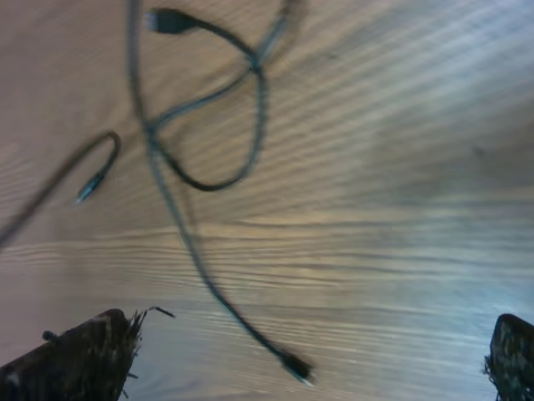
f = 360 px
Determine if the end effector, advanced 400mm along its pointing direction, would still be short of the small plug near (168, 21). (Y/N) N
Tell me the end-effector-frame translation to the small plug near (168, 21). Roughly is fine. 11cm to the left, 8cm up and 22cm forward
